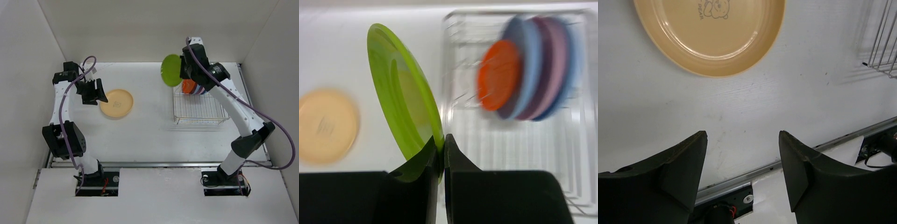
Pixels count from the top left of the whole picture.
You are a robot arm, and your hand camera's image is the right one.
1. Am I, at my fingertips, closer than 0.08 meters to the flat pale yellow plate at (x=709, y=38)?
No
